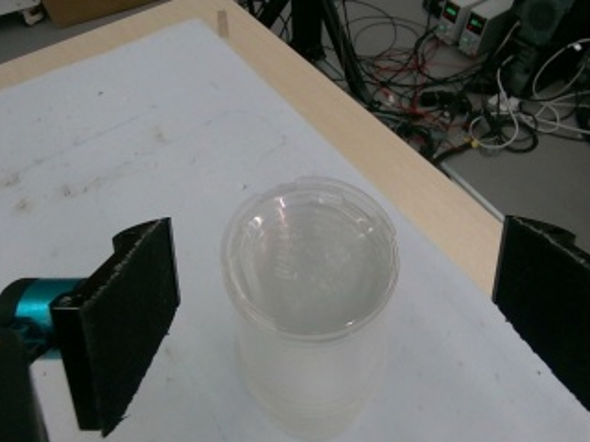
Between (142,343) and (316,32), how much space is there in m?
1.45

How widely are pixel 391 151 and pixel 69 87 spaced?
355 mm

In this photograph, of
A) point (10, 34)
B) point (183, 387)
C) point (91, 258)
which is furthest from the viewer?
point (10, 34)

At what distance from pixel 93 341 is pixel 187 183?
0.30 m

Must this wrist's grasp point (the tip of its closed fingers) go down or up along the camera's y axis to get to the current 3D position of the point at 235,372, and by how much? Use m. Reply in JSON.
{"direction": "down", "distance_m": 0.095}

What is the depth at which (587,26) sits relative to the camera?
116.9 centimetres

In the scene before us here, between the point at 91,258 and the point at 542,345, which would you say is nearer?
the point at 542,345

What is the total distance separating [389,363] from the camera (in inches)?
10.55

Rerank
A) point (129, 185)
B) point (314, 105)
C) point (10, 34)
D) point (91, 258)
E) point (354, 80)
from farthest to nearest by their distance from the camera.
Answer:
1. point (10, 34)
2. point (354, 80)
3. point (314, 105)
4. point (129, 185)
5. point (91, 258)

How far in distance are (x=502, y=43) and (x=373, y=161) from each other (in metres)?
1.19

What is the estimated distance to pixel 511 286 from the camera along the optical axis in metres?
0.10

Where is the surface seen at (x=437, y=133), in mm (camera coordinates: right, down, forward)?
(456, -280, 1282)

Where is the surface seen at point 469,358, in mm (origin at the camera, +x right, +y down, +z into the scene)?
(117, 92, 269)

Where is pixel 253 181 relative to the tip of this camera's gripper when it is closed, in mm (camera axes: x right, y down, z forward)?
(-45, -42, 244)

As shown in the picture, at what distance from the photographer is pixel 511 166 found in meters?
1.22

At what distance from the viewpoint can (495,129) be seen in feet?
4.16

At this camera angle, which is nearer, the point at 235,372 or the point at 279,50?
the point at 235,372

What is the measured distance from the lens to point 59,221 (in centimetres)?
33.9

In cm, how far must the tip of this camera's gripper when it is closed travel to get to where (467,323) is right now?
21.4

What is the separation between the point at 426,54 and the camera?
1.51 metres

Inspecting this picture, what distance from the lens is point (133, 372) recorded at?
77 mm

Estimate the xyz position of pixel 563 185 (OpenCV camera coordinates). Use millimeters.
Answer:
(789, -106, 1176)

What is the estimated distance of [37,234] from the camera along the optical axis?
33.2cm

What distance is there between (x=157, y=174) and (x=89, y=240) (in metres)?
0.08

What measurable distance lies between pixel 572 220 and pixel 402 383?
1112mm

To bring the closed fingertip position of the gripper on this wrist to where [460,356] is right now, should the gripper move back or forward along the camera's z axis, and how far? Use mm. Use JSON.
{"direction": "forward", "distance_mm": 157}

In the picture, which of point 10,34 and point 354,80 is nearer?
point 354,80
